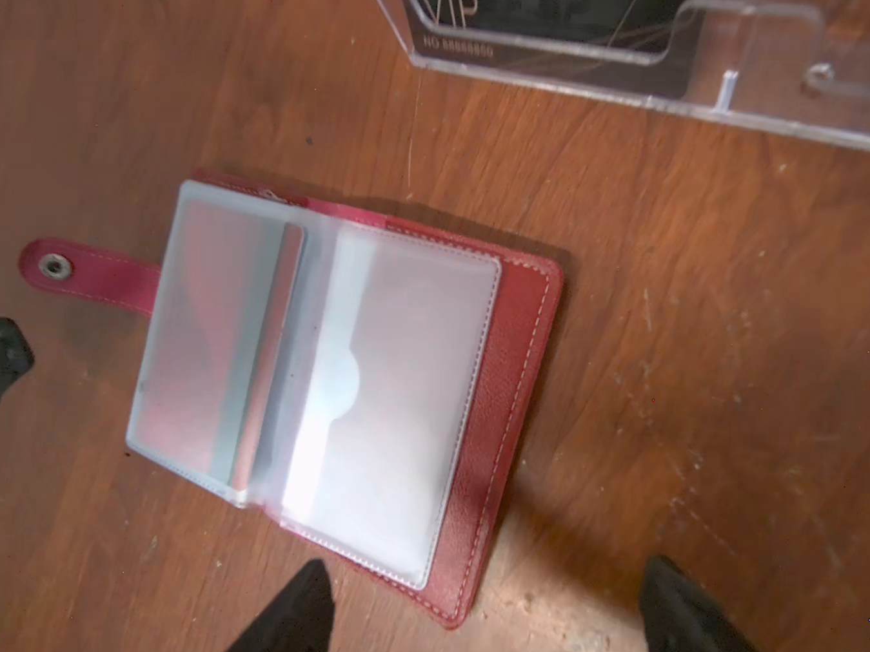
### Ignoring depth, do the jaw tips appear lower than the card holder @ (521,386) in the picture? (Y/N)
Y.

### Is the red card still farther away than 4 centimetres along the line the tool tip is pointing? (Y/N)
Y.

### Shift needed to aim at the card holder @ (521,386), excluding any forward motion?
1.2 centimetres right, 2.0 centimetres up.

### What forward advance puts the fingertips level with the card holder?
About 4.1 centimetres.

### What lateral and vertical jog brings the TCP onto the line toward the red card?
9.5 centimetres left, 2.0 centimetres up.

